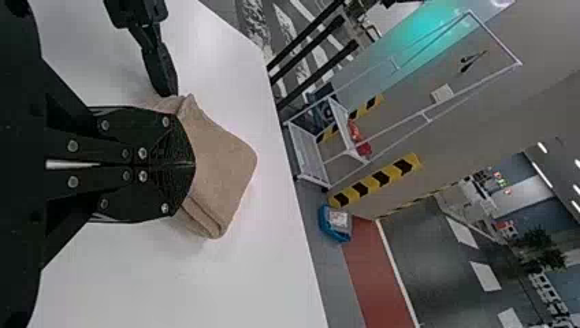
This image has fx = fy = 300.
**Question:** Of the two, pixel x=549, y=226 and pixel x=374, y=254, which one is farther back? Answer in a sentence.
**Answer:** Pixel x=549, y=226 is further.

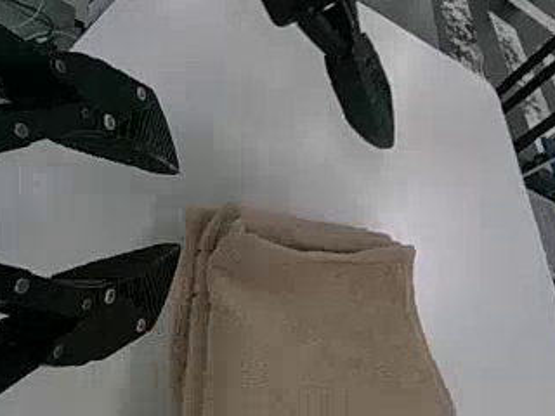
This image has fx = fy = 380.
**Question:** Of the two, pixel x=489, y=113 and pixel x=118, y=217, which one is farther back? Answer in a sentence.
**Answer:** Pixel x=489, y=113 is further.

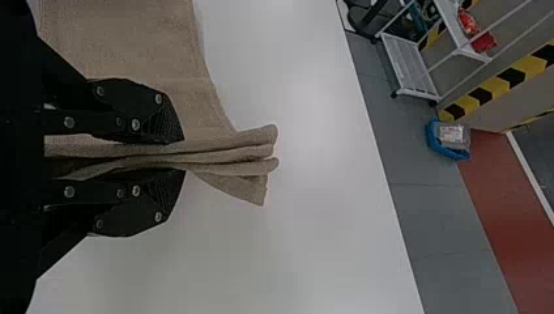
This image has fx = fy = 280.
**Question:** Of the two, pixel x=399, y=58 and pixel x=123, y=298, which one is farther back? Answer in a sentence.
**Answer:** Pixel x=399, y=58 is further.

